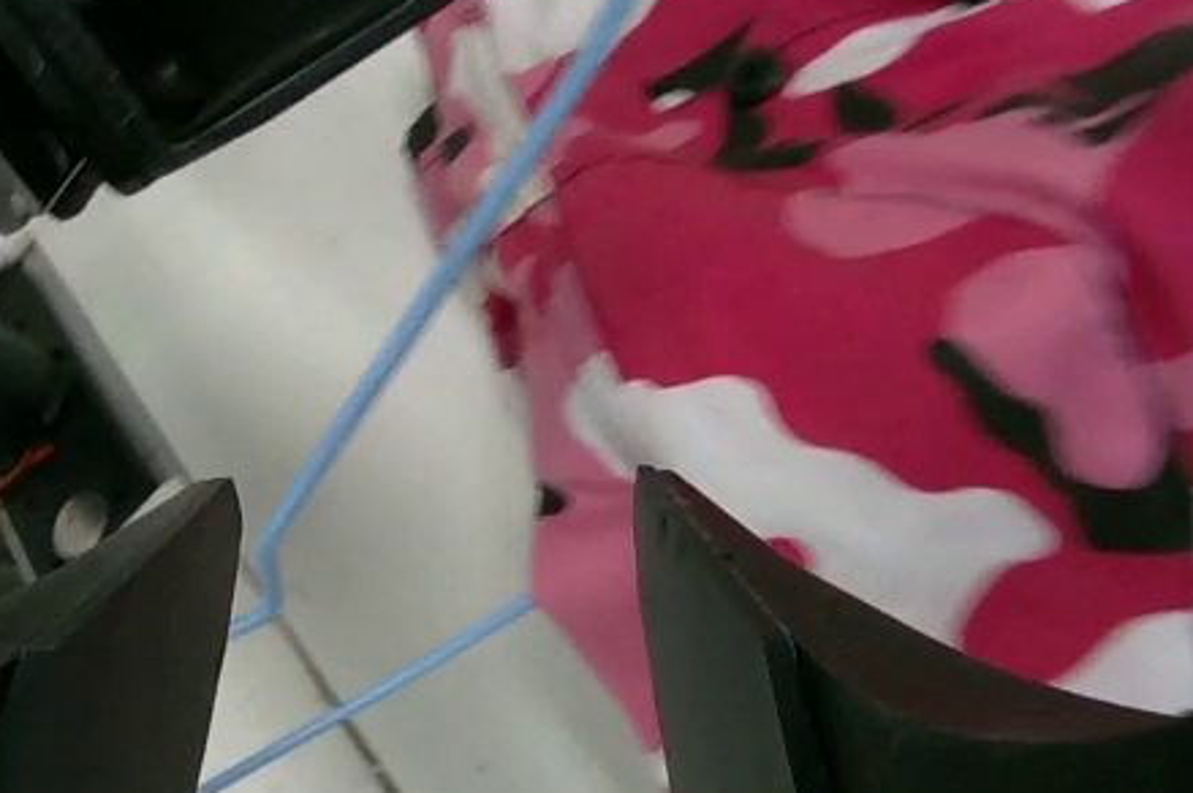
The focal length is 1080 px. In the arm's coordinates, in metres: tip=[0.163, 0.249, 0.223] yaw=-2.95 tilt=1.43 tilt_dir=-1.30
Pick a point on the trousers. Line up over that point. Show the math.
Trousers: pixel (903, 327)
Where the gripper would land: (795, 746)
Offset right in the image ~ 0.061 m
Offset up in the image ~ 0.050 m
Image right, in the arm's axes = (cos(yaw), sin(yaw)) = (cos(-2.95), sin(-2.95)) = (-0.982, -0.190)
Image up, in the arm's axes = (-sin(yaw), cos(yaw)) = (0.190, -0.982)
Move = offset right * image right + offset up * image up = 0.061 * (-0.982, -0.190) + 0.050 * (0.190, -0.982) = (-0.050, -0.061) m
Goal = tip + move = (0.163, 0.249) + (-0.050, -0.061) = (0.113, 0.188) m
Distance to move = sqrt((-0.050)**2 + (-0.061)**2) = 0.079 m
Lined up to begin with (within 0.02 m)? 0.079 >= 0.02, so no
